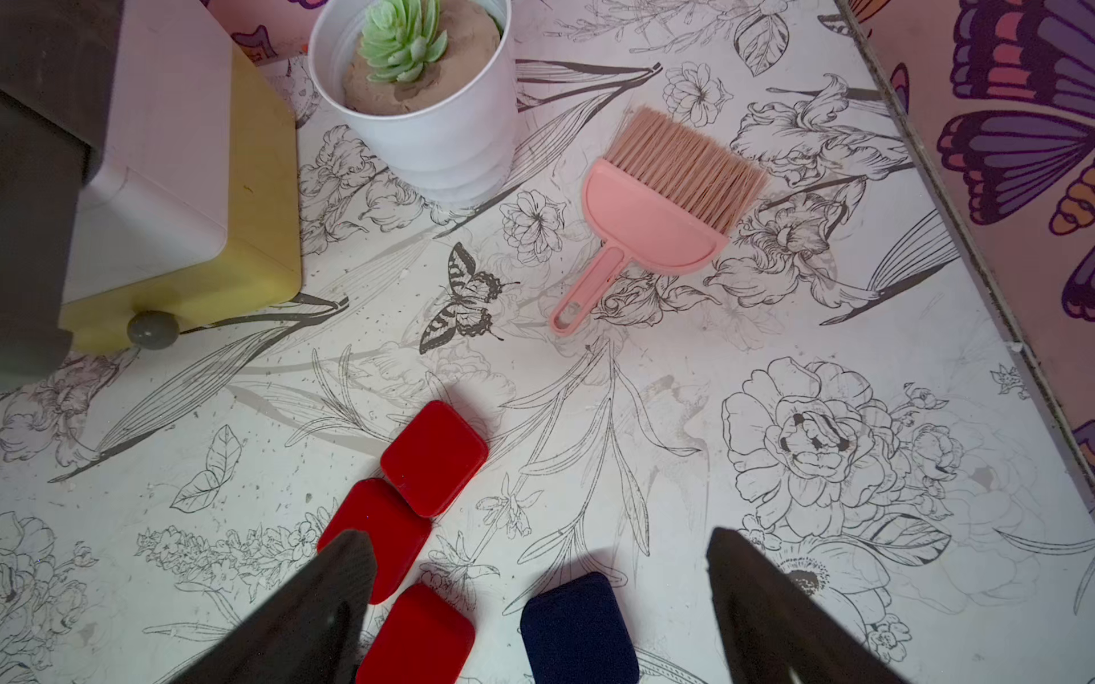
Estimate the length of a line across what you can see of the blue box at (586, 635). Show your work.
Physical size ≈ 5.9 cm
Edge pixels: (526, 653), (625, 624)
Size in the image = √((625 − 526)² + (653 − 624)²) = 103 px
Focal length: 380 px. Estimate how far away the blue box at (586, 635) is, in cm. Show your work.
Depth = focal length × physical size ÷ size in the image = 380 × 5.9 ÷ 103 = 21.8 cm
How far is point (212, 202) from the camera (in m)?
0.25
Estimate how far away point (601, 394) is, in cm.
27.8
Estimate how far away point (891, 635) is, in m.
0.22
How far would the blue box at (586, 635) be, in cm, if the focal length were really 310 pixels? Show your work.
Depth = focal length × physical size ÷ size in the image = 310 × 5.9 ÷ 103 = 17.8 cm
